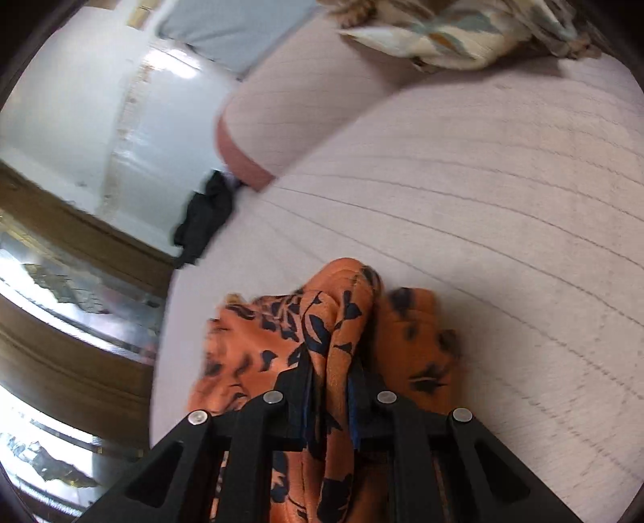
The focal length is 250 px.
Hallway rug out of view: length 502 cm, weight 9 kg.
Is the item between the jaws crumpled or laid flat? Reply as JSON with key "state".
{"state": "crumpled"}
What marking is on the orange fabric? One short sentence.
It has a dark, leaf-like print.
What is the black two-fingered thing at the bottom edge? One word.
Gripper
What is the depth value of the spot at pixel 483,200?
5.4 in
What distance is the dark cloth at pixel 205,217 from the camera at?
19.5 in
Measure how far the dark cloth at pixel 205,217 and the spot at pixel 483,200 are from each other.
20.9 in
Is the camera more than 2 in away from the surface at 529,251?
yep
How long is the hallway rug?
502 cm
